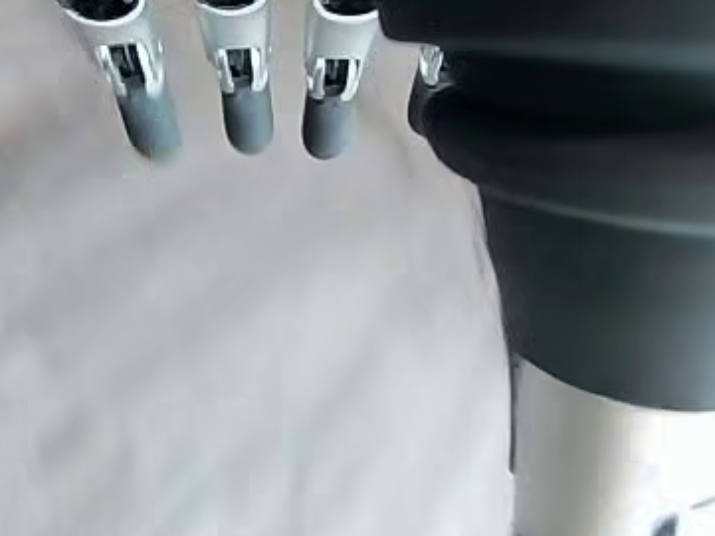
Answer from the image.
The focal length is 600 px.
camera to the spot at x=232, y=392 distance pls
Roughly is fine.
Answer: I'd say 68 centimeters.
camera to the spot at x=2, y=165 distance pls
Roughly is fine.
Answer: I'd say 58 centimeters.
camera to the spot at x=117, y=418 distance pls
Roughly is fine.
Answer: I'd say 58 centimeters.
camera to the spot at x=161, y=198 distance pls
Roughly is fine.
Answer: I'd say 70 centimeters.
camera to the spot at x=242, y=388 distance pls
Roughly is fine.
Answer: I'd say 69 centimeters.
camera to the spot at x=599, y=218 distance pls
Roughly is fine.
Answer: I'd say 7 centimeters.
